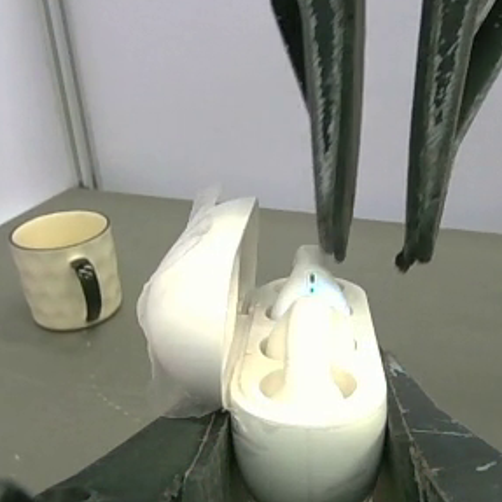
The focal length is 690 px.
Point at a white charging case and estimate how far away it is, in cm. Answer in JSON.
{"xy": [299, 382], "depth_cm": 10.1}
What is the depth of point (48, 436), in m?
0.497
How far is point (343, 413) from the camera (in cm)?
9.7
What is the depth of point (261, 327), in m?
0.118
